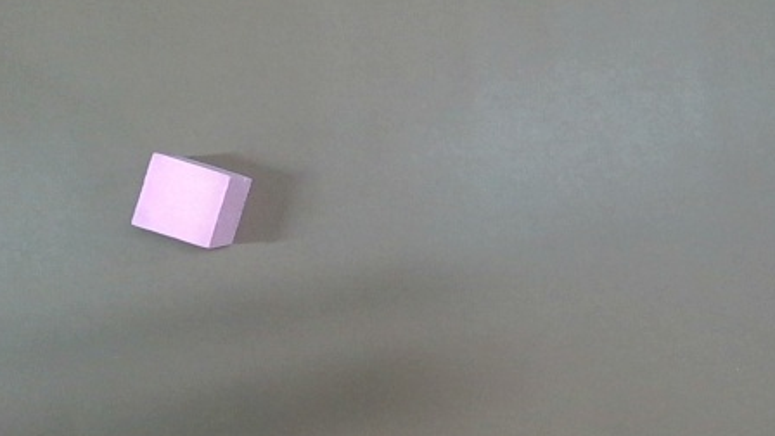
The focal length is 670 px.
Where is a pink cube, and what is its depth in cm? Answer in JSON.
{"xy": [192, 199], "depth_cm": 51.4}
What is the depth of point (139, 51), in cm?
56.7
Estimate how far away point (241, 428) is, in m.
0.583
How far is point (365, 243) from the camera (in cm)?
57.8
